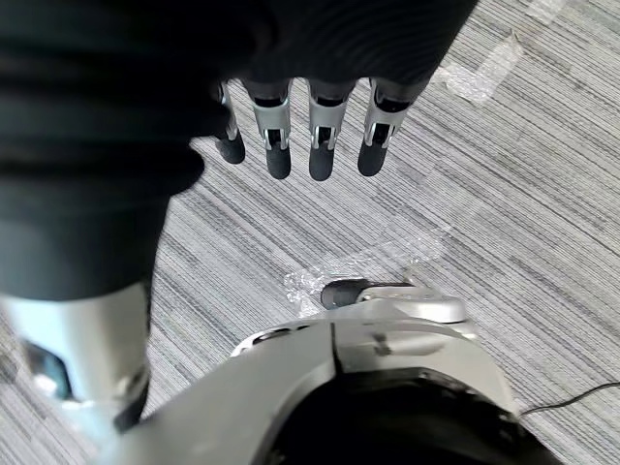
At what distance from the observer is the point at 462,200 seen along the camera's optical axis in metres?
0.580

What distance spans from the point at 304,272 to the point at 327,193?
17.6cm

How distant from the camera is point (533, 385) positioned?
1.799 ft

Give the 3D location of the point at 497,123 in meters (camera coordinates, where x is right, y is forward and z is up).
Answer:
(0.386, 0.577, 0.238)

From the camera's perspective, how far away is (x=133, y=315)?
6.7 centimetres

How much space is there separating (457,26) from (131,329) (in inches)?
4.00

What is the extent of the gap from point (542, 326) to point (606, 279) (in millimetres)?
146

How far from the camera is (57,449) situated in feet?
2.242

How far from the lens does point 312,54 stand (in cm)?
6.5

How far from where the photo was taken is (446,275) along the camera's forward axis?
0.578 m

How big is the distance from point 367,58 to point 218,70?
3.5cm

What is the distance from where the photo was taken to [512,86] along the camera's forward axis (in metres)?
0.576

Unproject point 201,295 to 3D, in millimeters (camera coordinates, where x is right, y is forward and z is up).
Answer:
(-223, 652, -116)

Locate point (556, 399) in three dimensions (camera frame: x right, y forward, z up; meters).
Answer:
(0.478, 0.542, -0.293)

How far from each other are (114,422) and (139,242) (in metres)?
0.051

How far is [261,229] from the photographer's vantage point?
641mm

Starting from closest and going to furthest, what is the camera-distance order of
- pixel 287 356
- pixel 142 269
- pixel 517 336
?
pixel 142 269, pixel 287 356, pixel 517 336

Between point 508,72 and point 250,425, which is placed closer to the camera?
point 250,425

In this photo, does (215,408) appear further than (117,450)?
Yes

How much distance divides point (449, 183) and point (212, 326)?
582 mm

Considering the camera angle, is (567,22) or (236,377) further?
(567,22)

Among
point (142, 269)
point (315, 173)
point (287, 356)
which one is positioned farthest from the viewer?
point (315, 173)

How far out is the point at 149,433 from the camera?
0.320 feet
